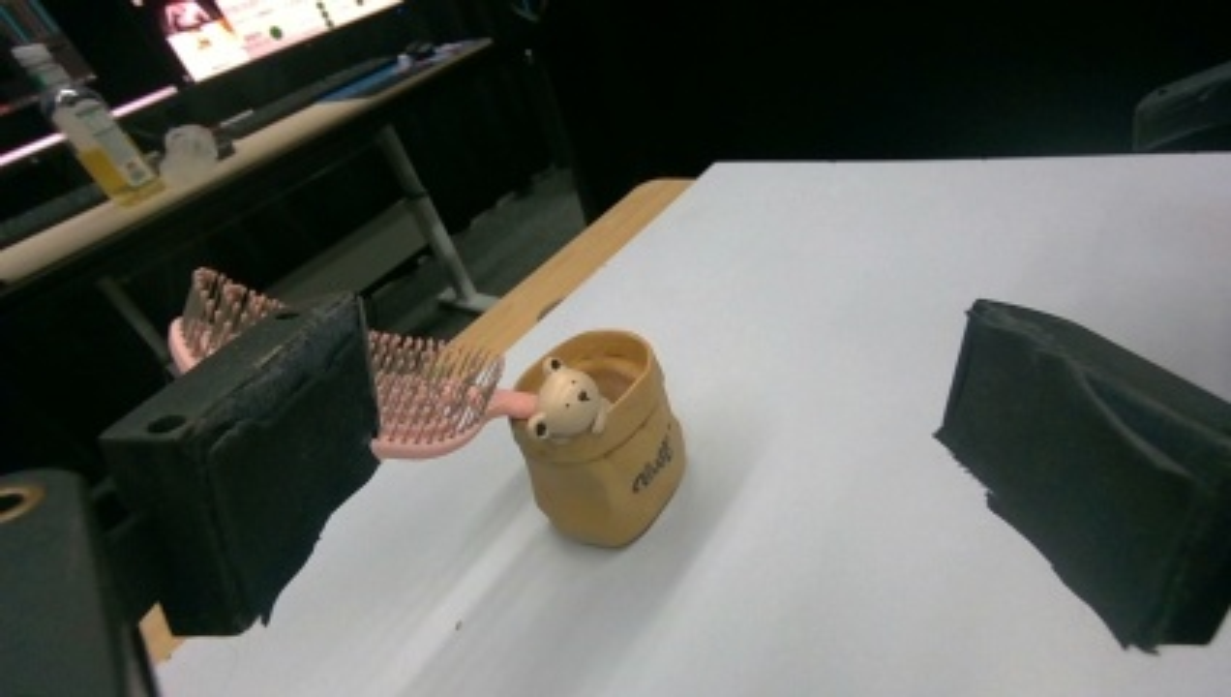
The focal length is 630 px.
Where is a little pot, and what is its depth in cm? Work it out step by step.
Pixel: (602, 463)
Endpoints: (526, 464), (672, 416)
Apparent span = √((672 − 526)² + (464 − 416)²) = 154 px
True span ≈ 7.4 cm
Depth = focal length × true span / apparent span = 630 × 7.4 / 154 = 30.3 cm
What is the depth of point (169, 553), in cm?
6.4
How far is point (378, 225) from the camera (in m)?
1.808
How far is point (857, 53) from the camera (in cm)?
104.2
